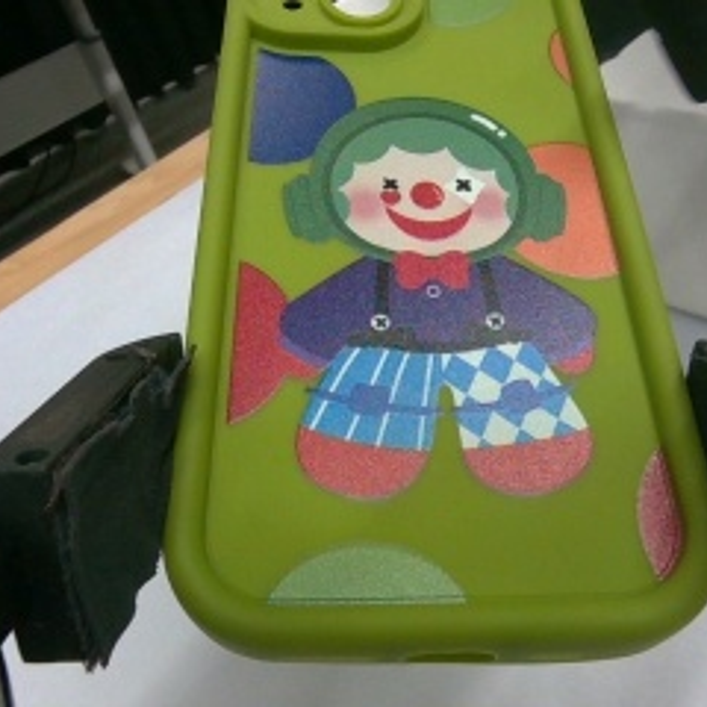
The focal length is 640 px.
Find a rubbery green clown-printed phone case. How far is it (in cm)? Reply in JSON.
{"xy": [440, 502], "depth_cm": 8.3}
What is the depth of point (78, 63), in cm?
161.5
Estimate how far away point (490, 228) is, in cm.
10.1
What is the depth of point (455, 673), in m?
0.197
